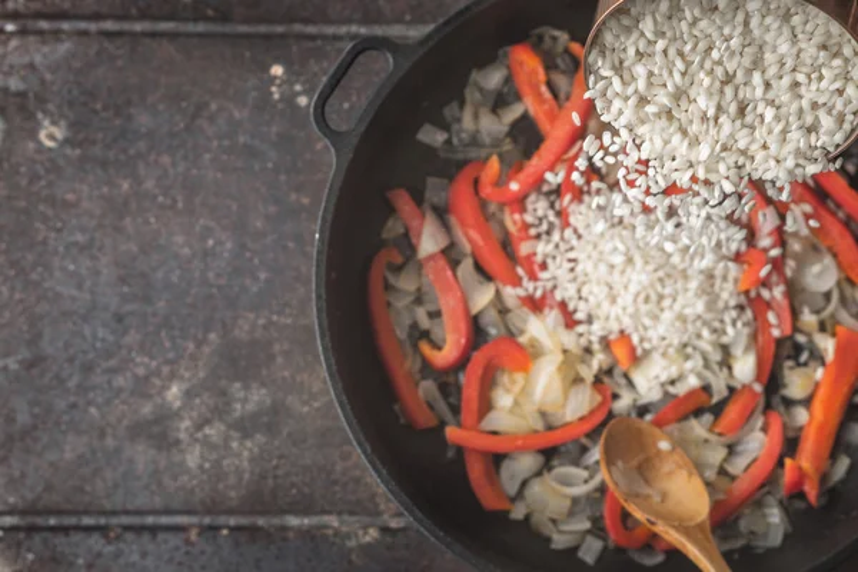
**Check whether the width of the onion slice near (x=475, y=286) is under 3 cm. Answer yes or no.**
yes

**Figure out the length of the pile of uncooked rice near (x=639, y=270).**
Best guess, 11.4 cm.

**Estimate the actual length of the sliced red bell pepper near (x=393, y=345).**
Approximately 8.6 cm.

**So how far away from us is the sliced red bell pepper near (x=393, y=345) in this picture?**
Somewhere near 68.5 cm.

